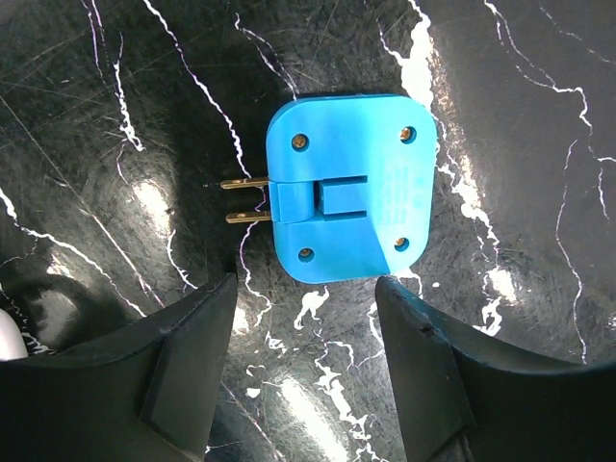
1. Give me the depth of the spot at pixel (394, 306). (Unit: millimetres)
Approximately 121 mm.
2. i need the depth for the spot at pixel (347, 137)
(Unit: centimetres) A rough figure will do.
Estimated at 12 cm.
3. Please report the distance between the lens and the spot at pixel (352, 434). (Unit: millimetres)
201 mm or so.
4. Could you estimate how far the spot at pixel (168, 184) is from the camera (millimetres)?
About 133 mm from the camera.
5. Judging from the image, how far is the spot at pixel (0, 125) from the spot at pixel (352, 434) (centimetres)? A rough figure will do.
20 cm or so.
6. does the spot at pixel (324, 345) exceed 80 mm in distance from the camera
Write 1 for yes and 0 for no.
1
